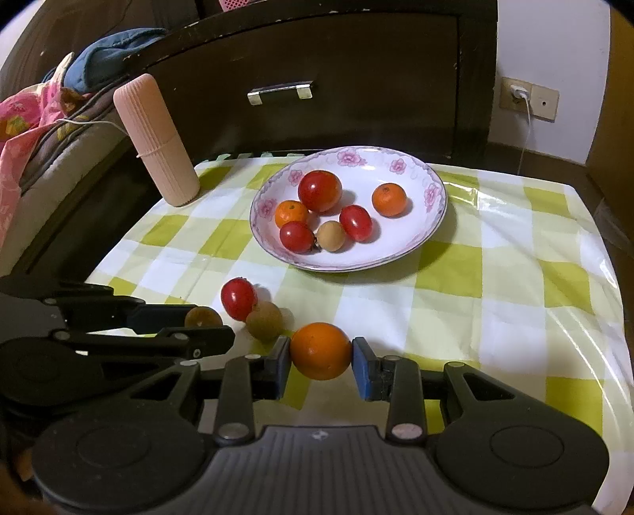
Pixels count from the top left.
Q1. Where in the image do you see an orange, and how far from the camera (in mm)?
A1. (321, 350), 131 millimeters

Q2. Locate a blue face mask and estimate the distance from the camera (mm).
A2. There isn't a blue face mask in this view.

